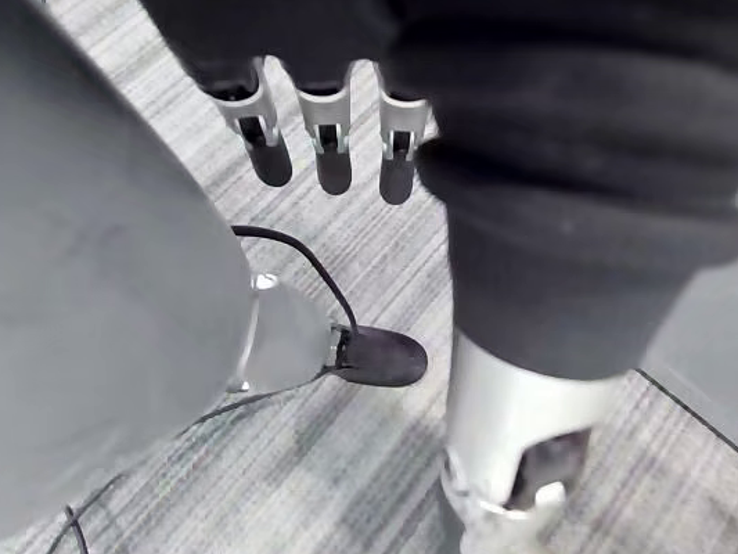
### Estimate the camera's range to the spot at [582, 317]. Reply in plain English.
2.4 in from the camera.

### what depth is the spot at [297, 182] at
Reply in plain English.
Roughly 22.1 in from the viewpoint.

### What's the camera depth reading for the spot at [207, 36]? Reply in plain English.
Estimated at 2.7 in.

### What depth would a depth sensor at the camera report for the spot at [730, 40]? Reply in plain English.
That's 1.5 in.

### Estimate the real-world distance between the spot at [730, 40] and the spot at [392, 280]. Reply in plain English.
About 19.6 in apart.

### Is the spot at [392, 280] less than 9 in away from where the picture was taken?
No

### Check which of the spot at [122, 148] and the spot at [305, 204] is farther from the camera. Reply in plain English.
The spot at [305, 204] is further.

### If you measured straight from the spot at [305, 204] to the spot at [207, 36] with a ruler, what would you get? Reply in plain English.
~19.4 in

